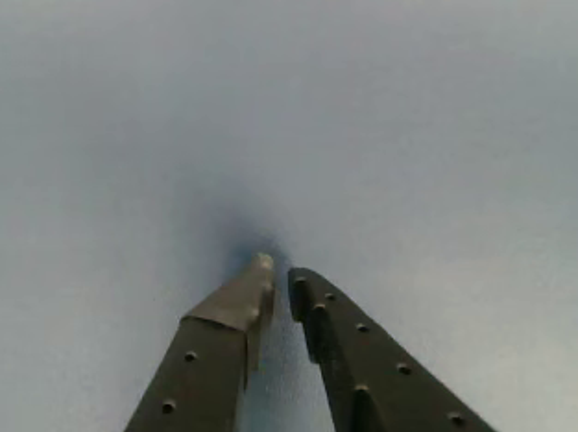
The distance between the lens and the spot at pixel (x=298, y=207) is 141mm.
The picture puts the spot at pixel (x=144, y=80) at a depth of 132mm.
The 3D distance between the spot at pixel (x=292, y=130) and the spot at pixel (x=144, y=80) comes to 49mm.
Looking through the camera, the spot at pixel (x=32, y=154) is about 129mm away.
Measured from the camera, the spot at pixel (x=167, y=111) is 134mm away.
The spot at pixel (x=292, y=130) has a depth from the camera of 140mm.
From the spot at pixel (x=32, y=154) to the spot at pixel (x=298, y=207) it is 84mm.
